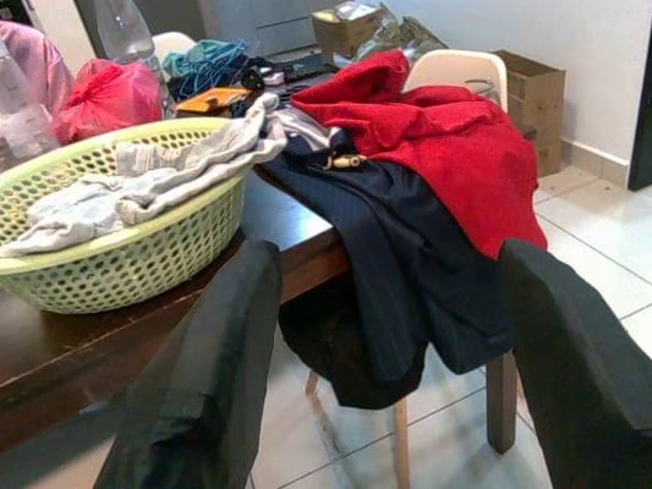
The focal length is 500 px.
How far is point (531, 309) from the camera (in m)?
0.087
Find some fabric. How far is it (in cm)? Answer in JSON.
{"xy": [445, 133], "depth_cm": 57.2}
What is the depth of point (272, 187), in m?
0.593
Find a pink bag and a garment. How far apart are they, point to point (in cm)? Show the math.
Pink bag: pixel (114, 97), depth ≈ 69.8 cm
Garment: pixel (54, 225), depth ≈ 36.9 cm
Gap across the image ≈ 19.5 cm
Depth gap = 69.8 − 36.9 = 32.9 cm
Total distance = √(gap across the image² + depth gap²) = √(19.5² + 32.9²) = 38.2 cm
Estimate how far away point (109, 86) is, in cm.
70.8
